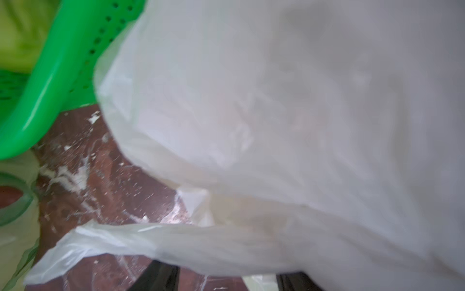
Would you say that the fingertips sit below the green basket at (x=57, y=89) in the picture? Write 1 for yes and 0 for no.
1

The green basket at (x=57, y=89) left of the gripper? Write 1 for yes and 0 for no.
1

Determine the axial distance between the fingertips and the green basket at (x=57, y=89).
19 millimetres

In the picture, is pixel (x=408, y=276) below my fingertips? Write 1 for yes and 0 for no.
1

